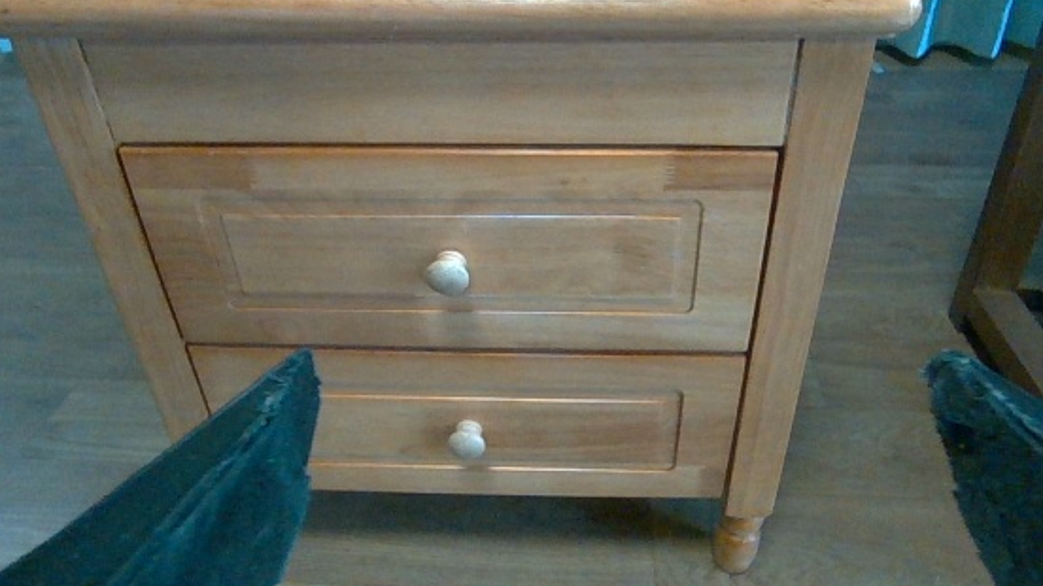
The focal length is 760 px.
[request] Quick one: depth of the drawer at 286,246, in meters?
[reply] 0.46 meters
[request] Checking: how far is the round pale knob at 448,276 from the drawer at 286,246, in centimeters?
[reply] 10 centimeters
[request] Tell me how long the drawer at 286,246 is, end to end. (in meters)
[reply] 0.37 meters
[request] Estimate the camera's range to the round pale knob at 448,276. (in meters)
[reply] 0.44 meters
